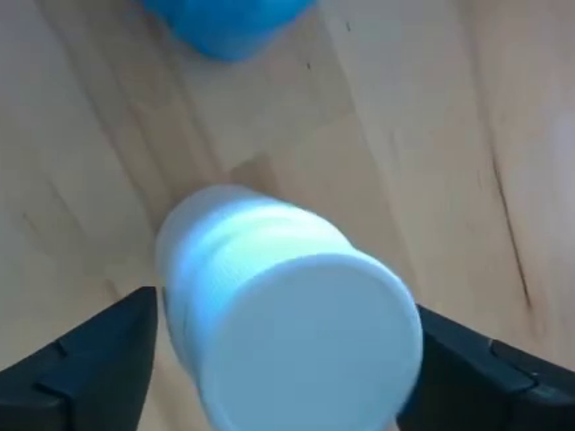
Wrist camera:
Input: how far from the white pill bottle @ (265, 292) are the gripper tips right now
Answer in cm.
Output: 4.4cm
